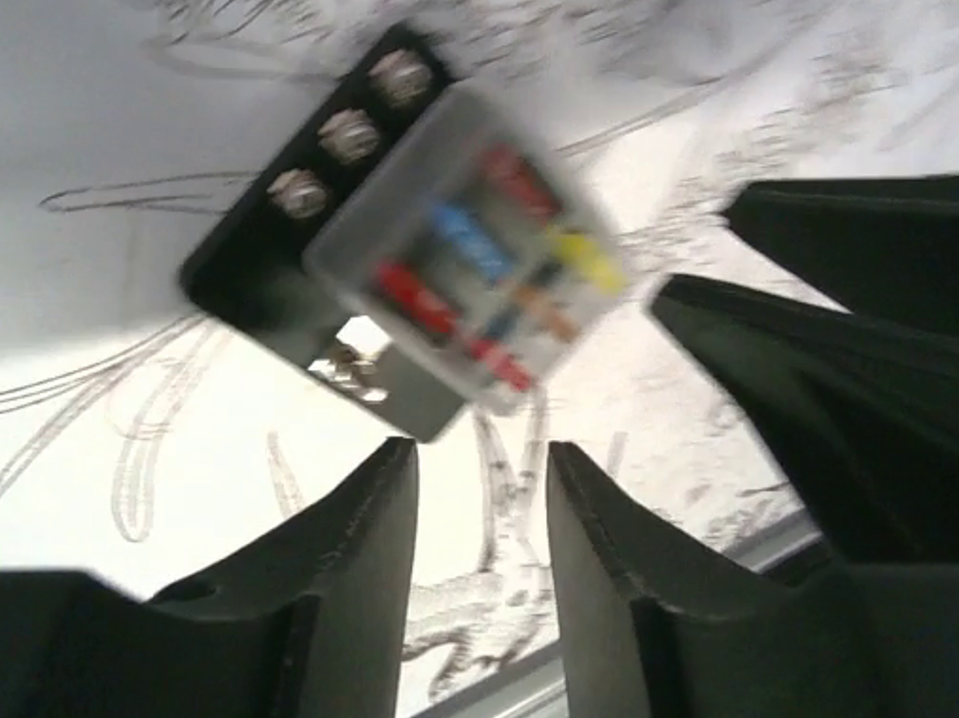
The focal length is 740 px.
- the yellow fuse near [575, 248] side-to-side offset from the gripper axis: right 25 mm
- forward gap from fingertips along the approach axis to the blue fuse near [454, 222]: 28 mm
- approach-axis distance from fingertips to the yellow fuse near [575, 248]: 37 mm
